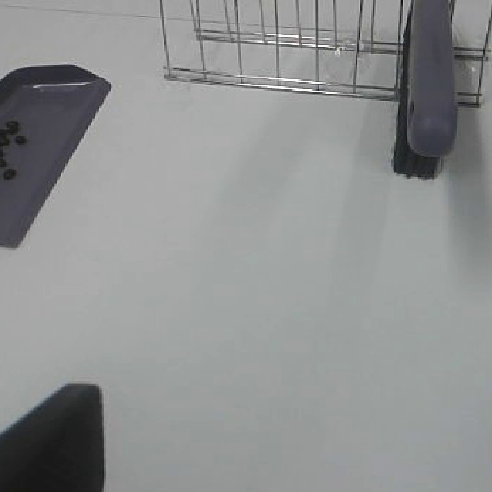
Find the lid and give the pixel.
The camera can't see the lid from here.
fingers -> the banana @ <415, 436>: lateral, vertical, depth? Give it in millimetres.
I'd need a view that shows the banana, and this one doesn't.
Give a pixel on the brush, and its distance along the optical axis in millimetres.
<430, 67>, 438 mm
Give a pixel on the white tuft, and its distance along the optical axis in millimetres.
No white tuft in view, so I can't say.
